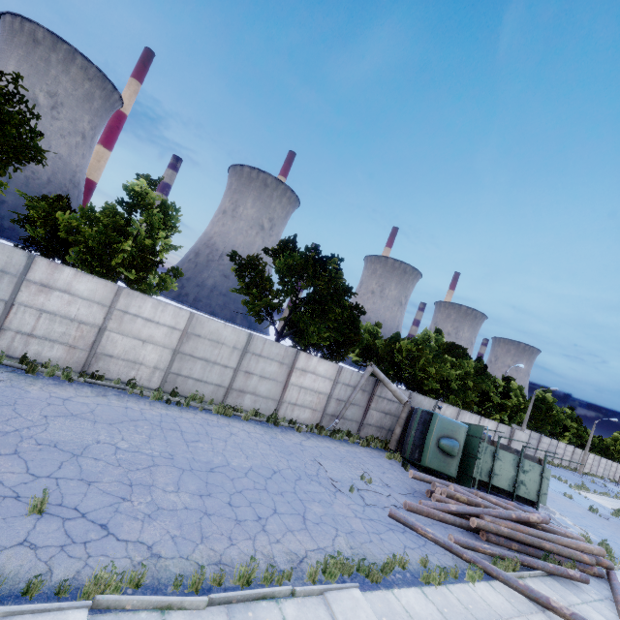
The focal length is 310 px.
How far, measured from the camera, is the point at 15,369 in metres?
10.4

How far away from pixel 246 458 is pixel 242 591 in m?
5.30

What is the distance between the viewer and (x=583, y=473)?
5269 cm

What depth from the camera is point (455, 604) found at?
292 inches

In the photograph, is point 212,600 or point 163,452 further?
point 163,452

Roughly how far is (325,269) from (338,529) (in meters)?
12.8

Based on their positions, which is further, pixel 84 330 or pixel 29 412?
pixel 84 330

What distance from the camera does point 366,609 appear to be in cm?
612

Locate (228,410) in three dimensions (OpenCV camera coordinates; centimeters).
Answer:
(-362, 444, 1373)

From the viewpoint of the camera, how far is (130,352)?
1283cm

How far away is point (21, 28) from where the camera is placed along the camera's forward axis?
64.2 m

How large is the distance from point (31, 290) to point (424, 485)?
18.5 meters

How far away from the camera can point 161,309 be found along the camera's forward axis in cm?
1320

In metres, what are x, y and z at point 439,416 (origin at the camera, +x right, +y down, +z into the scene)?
(6.93, 5.68, 16.61)

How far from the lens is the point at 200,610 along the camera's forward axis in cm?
489

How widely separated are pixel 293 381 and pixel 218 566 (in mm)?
10792

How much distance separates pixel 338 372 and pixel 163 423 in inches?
386

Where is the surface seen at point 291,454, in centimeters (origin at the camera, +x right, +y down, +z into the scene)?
(-75, 578, 1237)

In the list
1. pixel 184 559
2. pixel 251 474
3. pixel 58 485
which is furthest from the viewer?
pixel 251 474

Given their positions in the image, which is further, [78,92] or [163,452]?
[78,92]

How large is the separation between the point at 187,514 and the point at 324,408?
11.4m

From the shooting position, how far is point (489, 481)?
58.0 feet

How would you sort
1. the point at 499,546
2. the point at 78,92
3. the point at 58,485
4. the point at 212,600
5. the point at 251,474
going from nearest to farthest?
1. the point at 212,600
2. the point at 58,485
3. the point at 251,474
4. the point at 499,546
5. the point at 78,92
